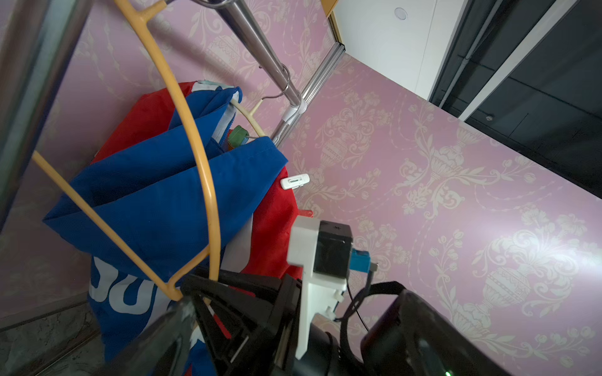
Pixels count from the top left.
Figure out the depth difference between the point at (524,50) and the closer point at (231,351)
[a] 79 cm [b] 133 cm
b
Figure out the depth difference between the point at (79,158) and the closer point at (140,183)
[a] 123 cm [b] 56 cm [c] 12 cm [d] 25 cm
c
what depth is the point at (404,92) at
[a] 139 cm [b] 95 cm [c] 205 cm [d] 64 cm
d
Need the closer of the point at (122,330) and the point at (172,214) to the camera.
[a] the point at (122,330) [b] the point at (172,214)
b
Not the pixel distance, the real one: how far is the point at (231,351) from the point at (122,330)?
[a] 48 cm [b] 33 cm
b
